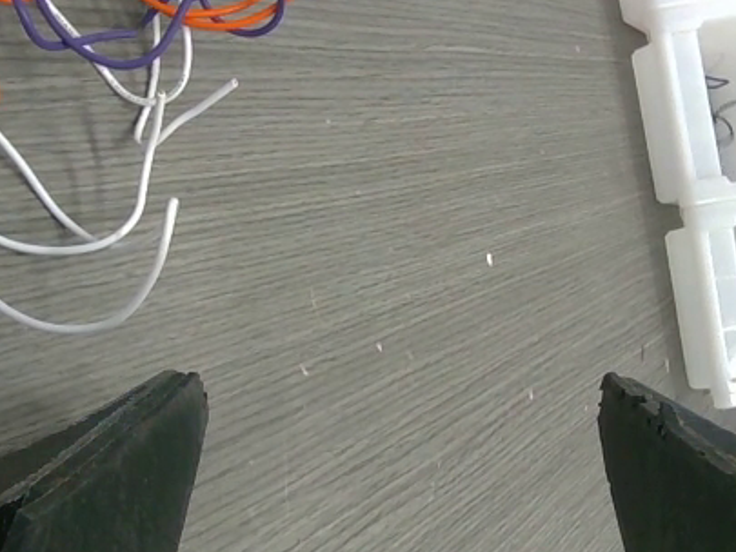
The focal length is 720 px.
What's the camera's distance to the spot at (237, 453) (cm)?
I'd say 19.4 centimetres.
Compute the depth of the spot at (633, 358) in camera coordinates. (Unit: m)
Somewhere near 0.383 metres.
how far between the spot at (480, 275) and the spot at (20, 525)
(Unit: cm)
My estimate is 22.9 centimetres.
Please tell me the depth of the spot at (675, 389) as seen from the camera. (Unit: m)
Around 0.418 metres.
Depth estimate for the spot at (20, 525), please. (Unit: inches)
The depth is 3.1 inches.
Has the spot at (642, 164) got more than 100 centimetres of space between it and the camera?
no
